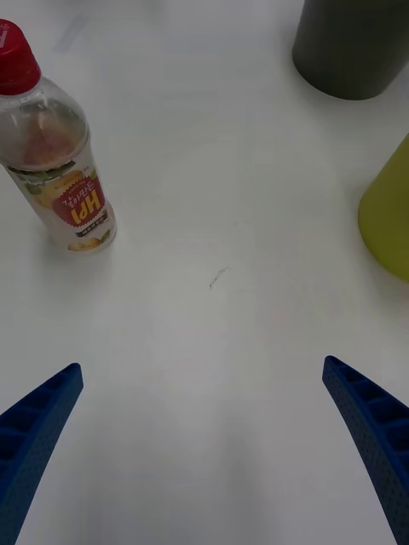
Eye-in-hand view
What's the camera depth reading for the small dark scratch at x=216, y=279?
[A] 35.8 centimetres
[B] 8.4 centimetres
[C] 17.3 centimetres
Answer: A
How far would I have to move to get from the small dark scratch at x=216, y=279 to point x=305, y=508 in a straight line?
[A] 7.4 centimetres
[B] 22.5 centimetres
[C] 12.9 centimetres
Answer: B
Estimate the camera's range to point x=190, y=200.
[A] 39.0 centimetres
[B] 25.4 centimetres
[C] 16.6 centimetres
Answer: A
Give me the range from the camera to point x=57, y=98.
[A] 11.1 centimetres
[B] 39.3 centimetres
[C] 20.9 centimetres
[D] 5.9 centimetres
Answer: C
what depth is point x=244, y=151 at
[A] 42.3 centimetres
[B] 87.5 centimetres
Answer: A
